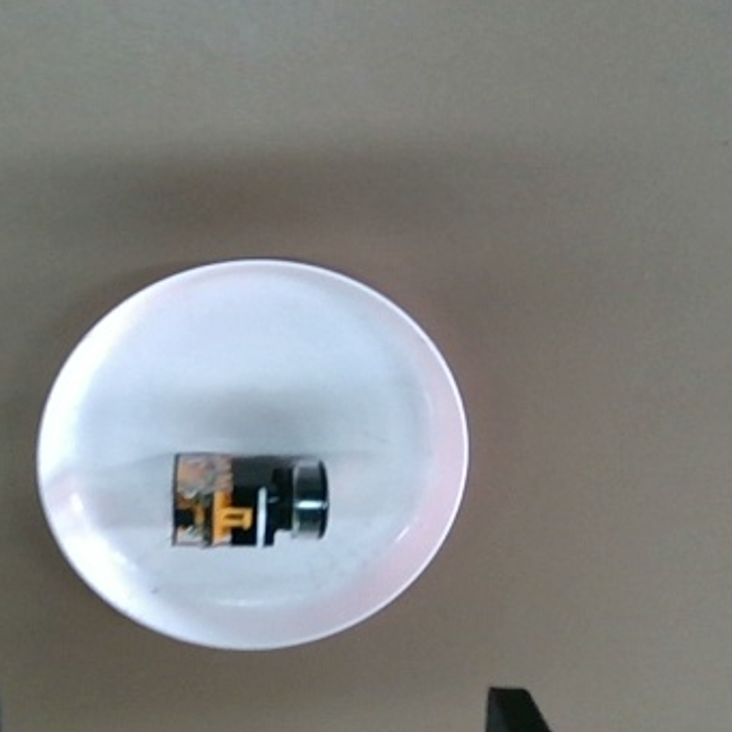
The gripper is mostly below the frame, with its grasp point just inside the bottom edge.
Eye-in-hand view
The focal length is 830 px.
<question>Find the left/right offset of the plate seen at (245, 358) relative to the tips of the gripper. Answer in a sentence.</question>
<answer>Measured left/right from the fingertips, the plate sits 0.013 m to the left.</answer>
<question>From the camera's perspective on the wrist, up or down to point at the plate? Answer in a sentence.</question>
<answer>Seen from the hand camera, aiming at the plate calls for a shift up.</answer>
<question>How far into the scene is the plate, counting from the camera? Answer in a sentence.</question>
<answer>The range from the camera to the plate is 0.357 m.</answer>
